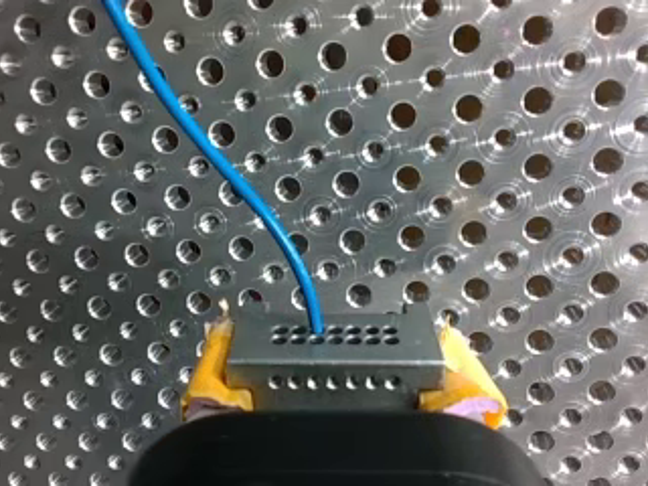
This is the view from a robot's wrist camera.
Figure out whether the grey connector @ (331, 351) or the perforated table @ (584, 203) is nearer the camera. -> The grey connector
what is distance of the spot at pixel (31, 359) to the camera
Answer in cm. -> 24.7 centimetres
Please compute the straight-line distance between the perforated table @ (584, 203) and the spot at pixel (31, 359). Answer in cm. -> 21.6 centimetres
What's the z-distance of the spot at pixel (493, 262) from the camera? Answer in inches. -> 8.0 inches
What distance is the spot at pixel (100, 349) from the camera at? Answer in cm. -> 23.9 centimetres
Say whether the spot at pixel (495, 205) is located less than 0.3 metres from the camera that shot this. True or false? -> True
